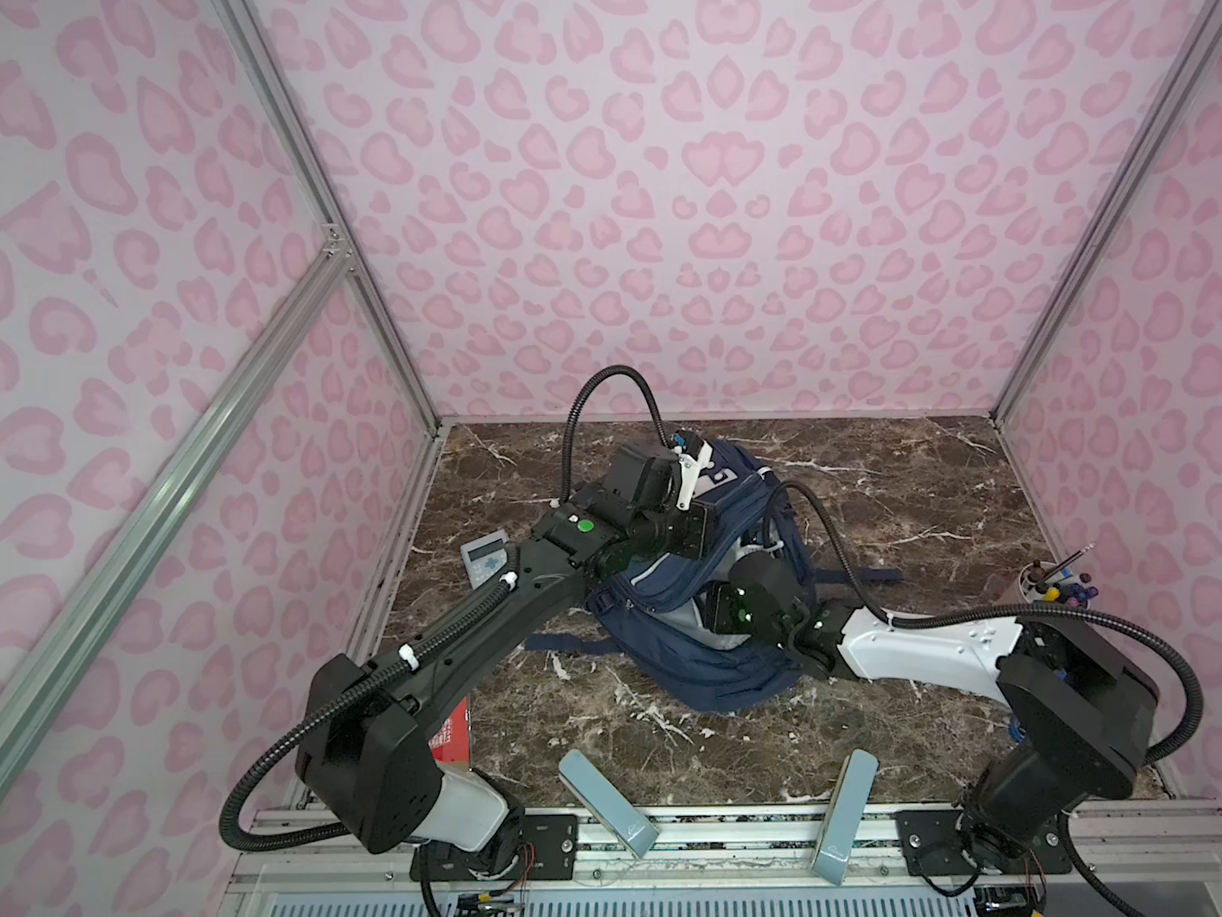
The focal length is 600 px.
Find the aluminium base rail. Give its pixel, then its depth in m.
(763, 864), 0.736 m
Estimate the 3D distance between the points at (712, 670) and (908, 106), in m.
0.826
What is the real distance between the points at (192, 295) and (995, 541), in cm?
120.8
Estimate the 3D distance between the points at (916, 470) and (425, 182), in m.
0.970
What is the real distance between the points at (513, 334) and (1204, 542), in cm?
111.8
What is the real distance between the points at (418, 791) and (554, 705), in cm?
43.4
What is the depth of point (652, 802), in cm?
78.6
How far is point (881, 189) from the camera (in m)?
0.927
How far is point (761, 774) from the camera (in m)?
0.806
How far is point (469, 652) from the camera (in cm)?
46.5
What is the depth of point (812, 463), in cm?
115.6
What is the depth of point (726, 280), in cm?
104.1
